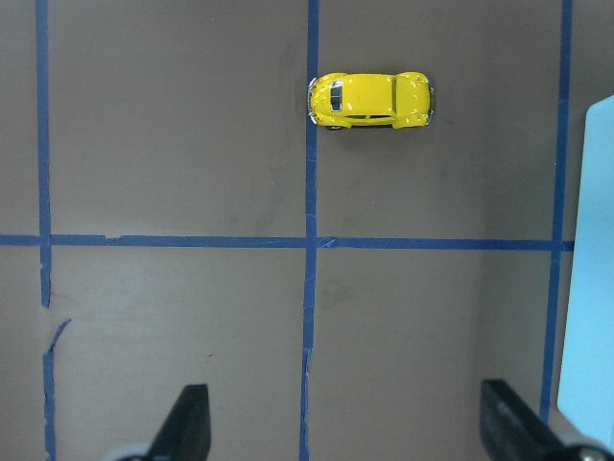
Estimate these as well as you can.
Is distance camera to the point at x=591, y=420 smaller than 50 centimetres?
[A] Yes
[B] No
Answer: [A]
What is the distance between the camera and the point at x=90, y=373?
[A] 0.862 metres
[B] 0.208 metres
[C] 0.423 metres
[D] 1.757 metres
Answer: [C]
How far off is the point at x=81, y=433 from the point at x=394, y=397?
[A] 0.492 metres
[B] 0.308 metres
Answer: [B]
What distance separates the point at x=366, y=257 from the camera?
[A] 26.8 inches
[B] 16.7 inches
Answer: [B]
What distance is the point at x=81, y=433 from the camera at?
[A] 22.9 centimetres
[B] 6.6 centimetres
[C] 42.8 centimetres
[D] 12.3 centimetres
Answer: [C]
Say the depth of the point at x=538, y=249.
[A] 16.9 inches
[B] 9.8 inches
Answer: [A]
